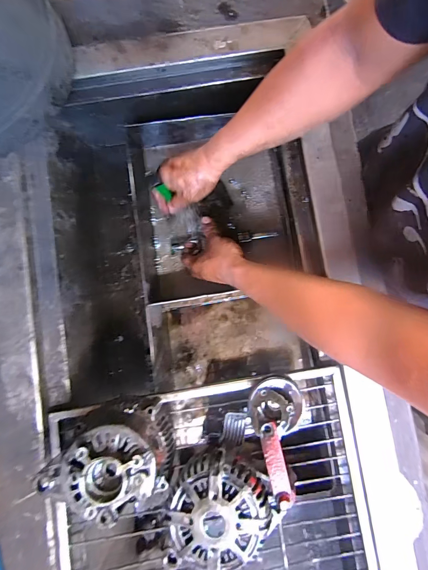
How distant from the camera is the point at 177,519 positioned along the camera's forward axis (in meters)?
0.480

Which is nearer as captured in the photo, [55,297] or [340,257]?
[340,257]

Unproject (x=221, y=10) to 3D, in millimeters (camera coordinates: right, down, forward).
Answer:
(12, -447, 472)

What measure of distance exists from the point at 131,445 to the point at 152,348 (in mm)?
165

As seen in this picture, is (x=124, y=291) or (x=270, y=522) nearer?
(x=270, y=522)

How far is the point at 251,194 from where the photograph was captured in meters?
0.660

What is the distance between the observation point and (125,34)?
1.600 ft

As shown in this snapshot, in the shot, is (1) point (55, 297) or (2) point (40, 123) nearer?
(2) point (40, 123)

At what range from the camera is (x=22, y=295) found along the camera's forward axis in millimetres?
532

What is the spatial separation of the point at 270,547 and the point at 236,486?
12.6 centimetres

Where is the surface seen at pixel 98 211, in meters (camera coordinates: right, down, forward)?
(-0.231, -0.165, 0.705)

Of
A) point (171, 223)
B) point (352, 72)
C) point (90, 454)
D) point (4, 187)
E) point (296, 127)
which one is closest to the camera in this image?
point (352, 72)

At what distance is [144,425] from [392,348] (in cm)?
33.3

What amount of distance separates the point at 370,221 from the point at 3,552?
664 millimetres

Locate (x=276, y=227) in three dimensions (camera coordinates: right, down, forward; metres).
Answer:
(0.128, -0.124, 0.637)

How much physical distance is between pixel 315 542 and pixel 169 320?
420 mm

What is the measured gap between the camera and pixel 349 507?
51.2 centimetres

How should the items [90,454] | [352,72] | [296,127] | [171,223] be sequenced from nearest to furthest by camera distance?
[352,72] → [296,127] → [90,454] → [171,223]

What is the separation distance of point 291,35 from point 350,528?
746 mm

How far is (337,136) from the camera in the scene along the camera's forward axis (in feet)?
1.499

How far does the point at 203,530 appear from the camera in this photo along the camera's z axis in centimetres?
46.7

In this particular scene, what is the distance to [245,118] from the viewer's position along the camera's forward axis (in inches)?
16.62

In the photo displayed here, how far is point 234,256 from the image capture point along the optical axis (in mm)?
528
